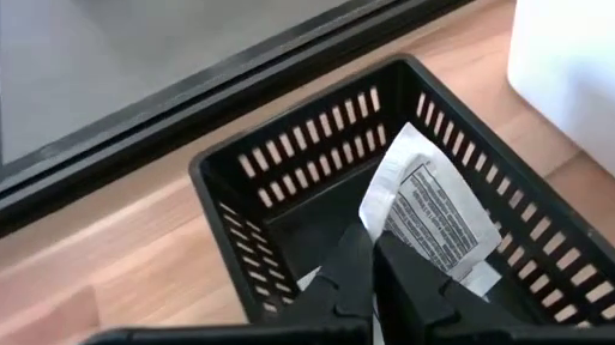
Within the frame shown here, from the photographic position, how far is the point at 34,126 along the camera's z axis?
164.1cm

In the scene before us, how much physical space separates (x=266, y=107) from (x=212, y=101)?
0.033 meters

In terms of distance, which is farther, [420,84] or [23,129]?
[23,129]

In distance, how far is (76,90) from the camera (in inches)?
67.72

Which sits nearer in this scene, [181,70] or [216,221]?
[216,221]

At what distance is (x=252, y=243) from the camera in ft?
0.553

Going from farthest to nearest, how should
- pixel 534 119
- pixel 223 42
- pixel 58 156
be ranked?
pixel 223 42 > pixel 58 156 > pixel 534 119

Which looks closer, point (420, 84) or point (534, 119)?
point (420, 84)

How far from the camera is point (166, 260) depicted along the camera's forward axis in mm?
208

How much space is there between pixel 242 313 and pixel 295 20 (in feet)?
5.540

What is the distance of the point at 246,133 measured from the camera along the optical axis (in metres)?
0.172

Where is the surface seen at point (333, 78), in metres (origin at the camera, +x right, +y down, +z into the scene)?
(0.018, -0.061, 0.252)

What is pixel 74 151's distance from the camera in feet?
0.791

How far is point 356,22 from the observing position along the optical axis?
0.254 meters

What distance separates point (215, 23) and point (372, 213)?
188.0 cm

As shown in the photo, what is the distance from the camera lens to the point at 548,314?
14.8 cm

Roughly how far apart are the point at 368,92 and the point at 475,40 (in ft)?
0.378

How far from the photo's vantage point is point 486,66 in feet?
0.765

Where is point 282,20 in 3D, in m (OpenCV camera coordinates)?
(-0.107, -0.664, 1.724)

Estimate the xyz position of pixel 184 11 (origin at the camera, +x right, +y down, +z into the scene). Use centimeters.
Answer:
(-57.9, -76.2, 189.5)

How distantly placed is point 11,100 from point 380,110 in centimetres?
205.6

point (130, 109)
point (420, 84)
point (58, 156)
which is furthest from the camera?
point (130, 109)

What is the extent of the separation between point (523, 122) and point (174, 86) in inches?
62.29
